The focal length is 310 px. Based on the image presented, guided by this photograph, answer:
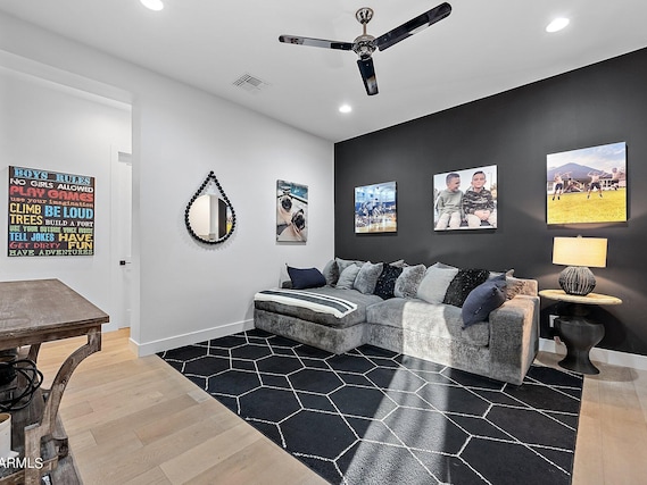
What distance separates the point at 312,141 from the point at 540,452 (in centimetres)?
451

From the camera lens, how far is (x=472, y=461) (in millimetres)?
1653

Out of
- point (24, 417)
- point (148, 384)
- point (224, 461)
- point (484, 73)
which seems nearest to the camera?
point (24, 417)

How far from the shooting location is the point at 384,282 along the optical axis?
4058 millimetres

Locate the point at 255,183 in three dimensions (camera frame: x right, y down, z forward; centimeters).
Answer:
(-90, -78, 417)

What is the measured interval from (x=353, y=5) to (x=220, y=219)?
2532 millimetres

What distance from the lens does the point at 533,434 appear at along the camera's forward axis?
188cm

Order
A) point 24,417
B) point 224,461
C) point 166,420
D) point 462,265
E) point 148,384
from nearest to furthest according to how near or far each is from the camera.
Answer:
point 24,417 → point 224,461 → point 166,420 → point 148,384 → point 462,265

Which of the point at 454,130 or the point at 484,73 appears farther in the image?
the point at 454,130

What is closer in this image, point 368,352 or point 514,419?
point 514,419

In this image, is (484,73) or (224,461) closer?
(224,461)

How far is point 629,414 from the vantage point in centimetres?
209

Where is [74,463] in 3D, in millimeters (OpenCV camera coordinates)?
(-1282, 1142, 1627)

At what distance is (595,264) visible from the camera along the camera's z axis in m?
2.65

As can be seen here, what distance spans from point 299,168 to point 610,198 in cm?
363

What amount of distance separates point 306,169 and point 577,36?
3.35 metres

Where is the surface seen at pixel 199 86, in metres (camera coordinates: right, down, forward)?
(-1.39, -1.75, 3.53)

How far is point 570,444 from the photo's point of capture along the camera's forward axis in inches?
70.2

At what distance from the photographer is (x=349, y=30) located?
2584mm

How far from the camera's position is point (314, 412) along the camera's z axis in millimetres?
2118

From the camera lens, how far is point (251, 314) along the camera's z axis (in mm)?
4080

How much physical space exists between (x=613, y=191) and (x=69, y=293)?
4.30m

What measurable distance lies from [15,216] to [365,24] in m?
3.91
